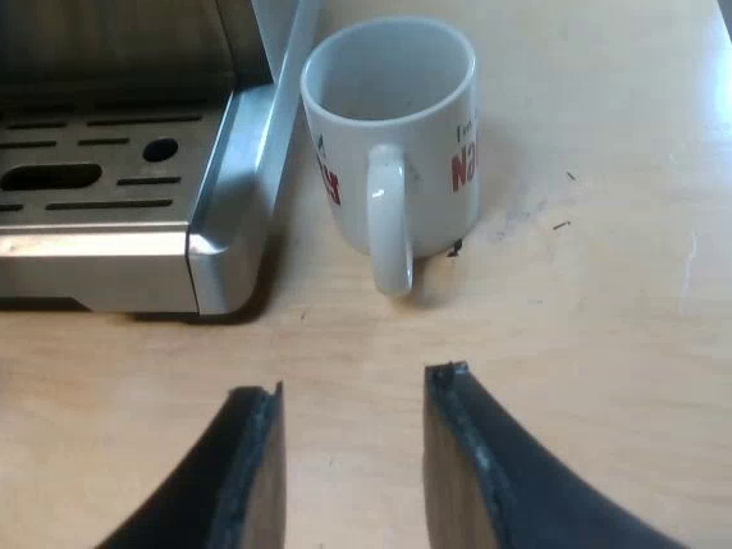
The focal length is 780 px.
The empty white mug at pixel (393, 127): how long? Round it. I'd put the empty white mug at pixel (393, 127) at 5in.
